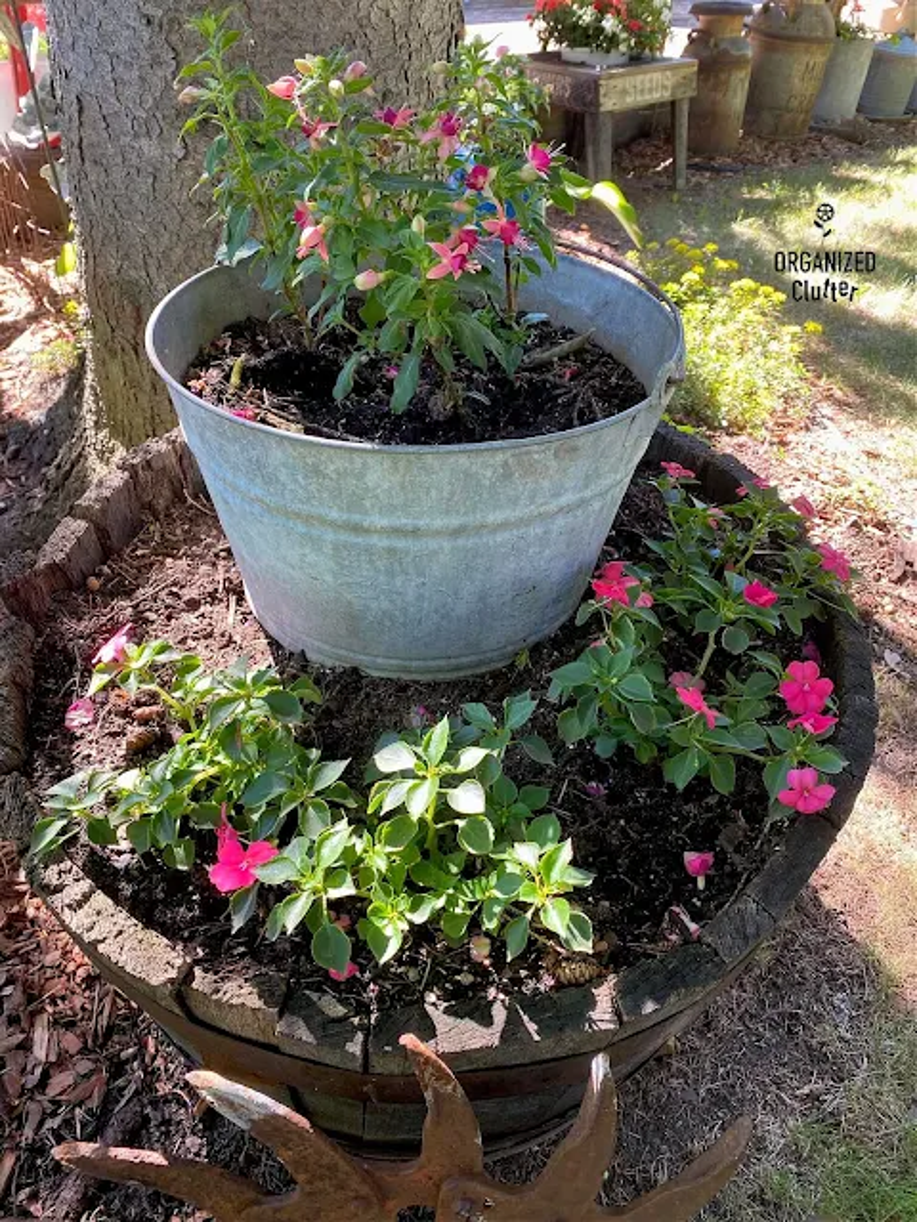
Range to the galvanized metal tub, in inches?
Seen from the camera, the galvanized metal tub lies at a depth of 37.0 inches.
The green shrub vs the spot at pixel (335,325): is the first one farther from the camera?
Yes.
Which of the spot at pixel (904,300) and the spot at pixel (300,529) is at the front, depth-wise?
Of the spot at pixel (904,300) and the spot at pixel (300,529), the shallower in depth is the spot at pixel (300,529).
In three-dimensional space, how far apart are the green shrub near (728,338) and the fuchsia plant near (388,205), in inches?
In the real scene, the green shrub near (728,338) and the fuchsia plant near (388,205) are separated by 44.2 inches, point to point.
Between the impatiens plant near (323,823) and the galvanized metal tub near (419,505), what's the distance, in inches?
From the impatiens plant near (323,823) to the galvanized metal tub near (419,505) it is 8.6 inches.
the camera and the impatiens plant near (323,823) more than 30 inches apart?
Yes.
